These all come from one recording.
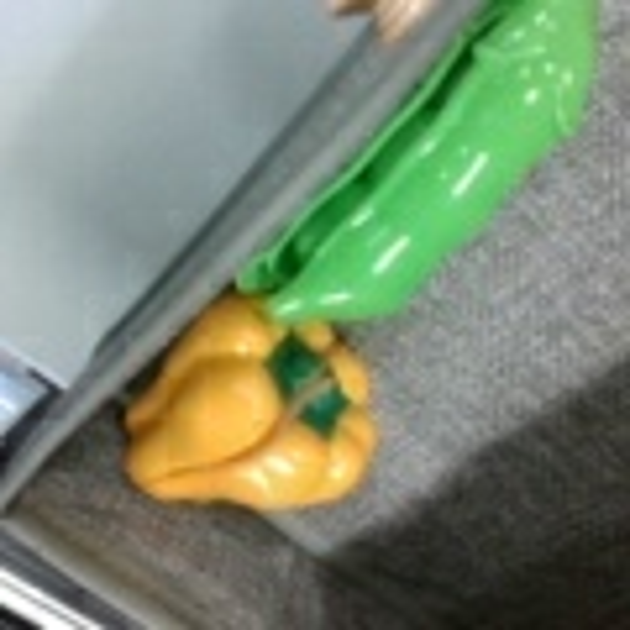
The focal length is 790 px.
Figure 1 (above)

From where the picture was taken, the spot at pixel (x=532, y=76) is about 141 mm away.
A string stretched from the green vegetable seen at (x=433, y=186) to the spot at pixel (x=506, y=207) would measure 34 mm.
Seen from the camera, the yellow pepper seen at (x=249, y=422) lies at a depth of 165 mm.
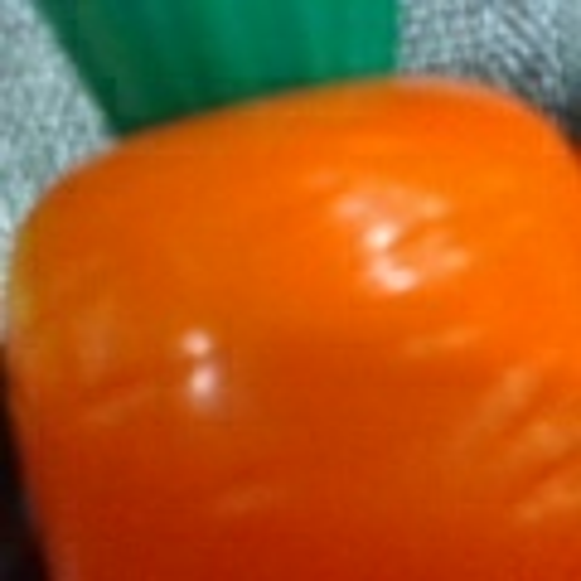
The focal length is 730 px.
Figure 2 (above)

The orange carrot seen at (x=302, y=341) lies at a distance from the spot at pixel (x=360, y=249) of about 6 mm.
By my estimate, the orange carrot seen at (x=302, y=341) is 40 mm from the camera.
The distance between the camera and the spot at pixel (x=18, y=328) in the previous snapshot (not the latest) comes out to 321 mm.
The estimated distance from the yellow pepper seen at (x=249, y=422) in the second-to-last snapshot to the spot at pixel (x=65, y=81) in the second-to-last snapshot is 163 mm.
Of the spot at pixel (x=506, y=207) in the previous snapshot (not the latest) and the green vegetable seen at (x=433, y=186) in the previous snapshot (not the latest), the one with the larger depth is the spot at pixel (x=506, y=207) in the previous snapshot (not the latest).
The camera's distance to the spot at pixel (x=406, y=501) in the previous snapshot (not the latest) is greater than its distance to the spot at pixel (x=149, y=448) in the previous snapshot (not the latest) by 37 mm.
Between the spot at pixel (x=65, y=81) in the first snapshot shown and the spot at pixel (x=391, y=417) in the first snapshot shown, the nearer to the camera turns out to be the spot at pixel (x=391, y=417) in the first snapshot shown.
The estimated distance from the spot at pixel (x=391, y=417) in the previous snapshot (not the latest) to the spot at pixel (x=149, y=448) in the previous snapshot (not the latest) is 63 mm.
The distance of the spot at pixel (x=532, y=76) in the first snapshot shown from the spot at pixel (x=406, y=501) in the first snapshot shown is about 125 mm.
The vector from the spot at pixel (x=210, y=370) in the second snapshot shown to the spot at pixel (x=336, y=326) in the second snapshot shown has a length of 8 mm.
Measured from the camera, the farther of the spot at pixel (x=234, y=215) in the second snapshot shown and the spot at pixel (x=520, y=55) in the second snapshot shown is the spot at pixel (x=520, y=55) in the second snapshot shown.
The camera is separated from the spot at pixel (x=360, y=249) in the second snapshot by 40 mm.
